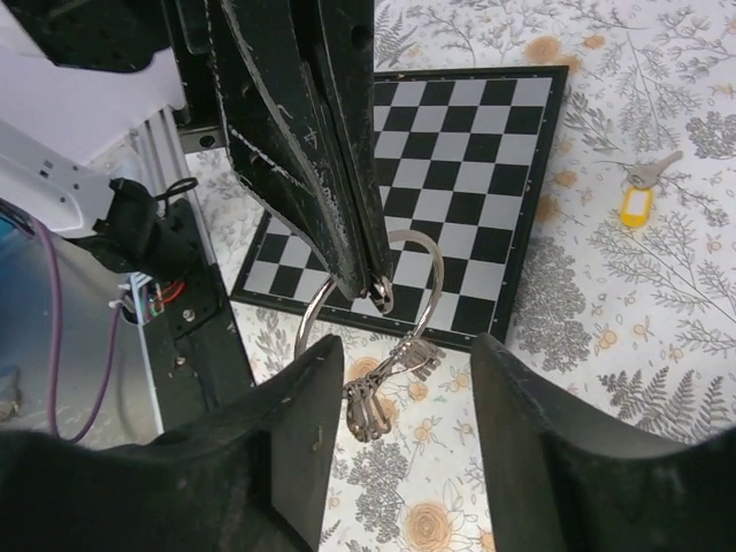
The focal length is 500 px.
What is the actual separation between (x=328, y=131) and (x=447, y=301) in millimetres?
318

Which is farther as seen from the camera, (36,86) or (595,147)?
(36,86)

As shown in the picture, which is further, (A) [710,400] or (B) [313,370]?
(A) [710,400]

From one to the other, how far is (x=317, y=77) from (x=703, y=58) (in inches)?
18.93

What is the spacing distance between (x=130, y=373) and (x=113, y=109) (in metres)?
0.42

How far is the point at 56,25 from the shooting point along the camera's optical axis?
0.833ft

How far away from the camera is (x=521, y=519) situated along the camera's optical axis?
0.08 meters

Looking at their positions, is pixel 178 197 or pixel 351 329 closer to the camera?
pixel 351 329

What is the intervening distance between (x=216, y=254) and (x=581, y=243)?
0.43 metres

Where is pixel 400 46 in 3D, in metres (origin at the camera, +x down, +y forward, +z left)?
(-0.297, 0.644, -0.044)

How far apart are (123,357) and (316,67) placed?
58.4 cm

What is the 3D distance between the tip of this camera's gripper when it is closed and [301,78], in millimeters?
88

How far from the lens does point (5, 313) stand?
78.3 centimetres

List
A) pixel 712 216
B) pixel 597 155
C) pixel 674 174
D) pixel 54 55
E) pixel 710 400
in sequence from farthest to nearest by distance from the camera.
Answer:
1. pixel 597 155
2. pixel 674 174
3. pixel 712 216
4. pixel 710 400
5. pixel 54 55

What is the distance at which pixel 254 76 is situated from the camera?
0.512 ft

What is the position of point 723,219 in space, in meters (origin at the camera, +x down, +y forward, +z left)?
(-0.049, 0.399, -0.305)

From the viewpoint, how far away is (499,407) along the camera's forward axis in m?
0.10

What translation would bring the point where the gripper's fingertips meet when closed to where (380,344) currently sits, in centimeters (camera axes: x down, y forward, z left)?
(4.8, 34.6, -0.1)

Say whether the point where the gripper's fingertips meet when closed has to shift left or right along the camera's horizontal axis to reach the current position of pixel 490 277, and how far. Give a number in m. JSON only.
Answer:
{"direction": "right", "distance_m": 0.101}

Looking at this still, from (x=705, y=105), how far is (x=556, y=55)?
0.548 feet

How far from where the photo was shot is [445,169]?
1.695ft

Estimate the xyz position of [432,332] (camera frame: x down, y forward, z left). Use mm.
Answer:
(53, 456, -61)

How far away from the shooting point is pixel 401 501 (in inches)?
16.92

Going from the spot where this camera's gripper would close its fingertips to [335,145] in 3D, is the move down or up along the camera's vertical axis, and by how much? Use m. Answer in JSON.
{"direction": "up", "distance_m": 0.062}

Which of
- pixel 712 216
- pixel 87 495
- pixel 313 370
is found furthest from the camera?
pixel 712 216

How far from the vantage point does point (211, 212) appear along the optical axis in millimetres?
679

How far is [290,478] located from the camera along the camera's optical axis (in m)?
0.09
